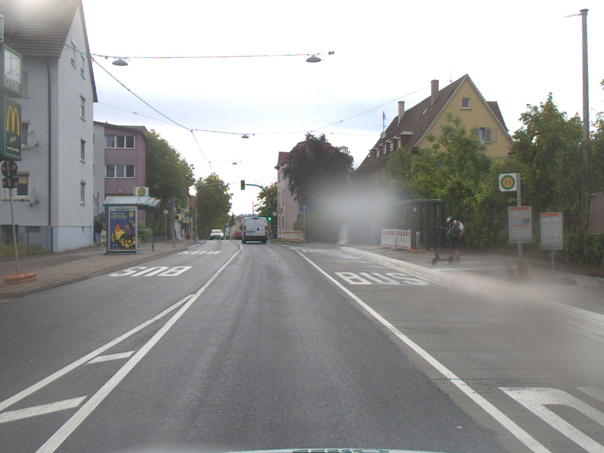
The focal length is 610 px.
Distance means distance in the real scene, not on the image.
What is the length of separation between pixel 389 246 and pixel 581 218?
14716 millimetres

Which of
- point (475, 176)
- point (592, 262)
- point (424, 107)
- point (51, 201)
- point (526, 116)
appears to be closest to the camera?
point (592, 262)

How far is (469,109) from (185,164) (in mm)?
39365

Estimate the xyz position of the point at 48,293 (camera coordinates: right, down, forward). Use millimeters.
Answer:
(-5939, 1504, 14382)

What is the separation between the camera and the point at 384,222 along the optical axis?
4195cm

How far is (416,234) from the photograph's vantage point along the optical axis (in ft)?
126

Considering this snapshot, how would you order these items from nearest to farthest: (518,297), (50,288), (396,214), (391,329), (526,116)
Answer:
(391,329) → (518,297) → (50,288) → (526,116) → (396,214)

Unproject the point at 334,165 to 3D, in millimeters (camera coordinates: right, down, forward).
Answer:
(3556, -6364, 66485)

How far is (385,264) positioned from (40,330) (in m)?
16.3

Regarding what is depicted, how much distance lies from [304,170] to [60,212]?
37.4 m

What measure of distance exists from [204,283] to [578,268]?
34.3 feet

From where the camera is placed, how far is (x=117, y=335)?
9026 mm

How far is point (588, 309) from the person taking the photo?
10.1 m

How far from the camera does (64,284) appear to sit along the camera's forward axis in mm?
15556

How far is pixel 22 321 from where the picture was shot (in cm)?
1023

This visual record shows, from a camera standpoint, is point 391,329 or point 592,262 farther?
point 592,262

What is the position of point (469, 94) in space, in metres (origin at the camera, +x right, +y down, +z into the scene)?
(14.79, -11.04, 53.47)

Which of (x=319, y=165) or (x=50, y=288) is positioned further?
(x=319, y=165)

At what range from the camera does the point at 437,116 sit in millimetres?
52971

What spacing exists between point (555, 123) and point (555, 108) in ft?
3.89

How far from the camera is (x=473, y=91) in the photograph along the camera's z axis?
5353cm

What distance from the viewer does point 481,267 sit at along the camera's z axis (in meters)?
19.3

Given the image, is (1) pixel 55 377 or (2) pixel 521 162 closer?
(1) pixel 55 377
